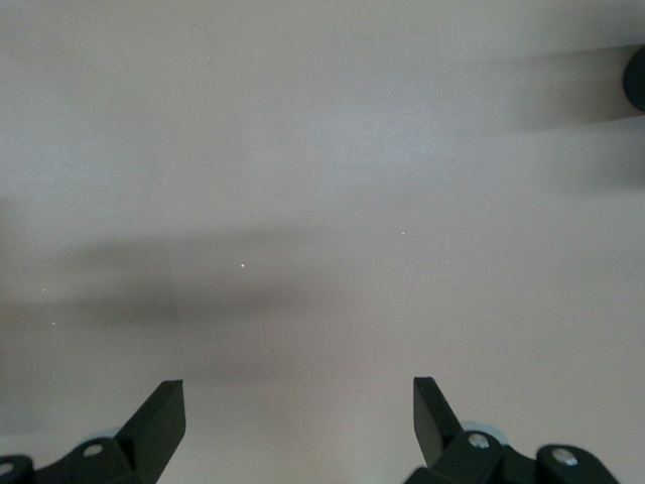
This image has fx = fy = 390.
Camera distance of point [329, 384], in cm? 62.8cm
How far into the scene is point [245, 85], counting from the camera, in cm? 54.8cm
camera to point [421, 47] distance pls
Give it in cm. 53.9cm
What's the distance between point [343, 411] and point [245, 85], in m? 0.526m
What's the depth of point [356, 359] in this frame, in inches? 24.4in
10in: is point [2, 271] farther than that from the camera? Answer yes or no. yes
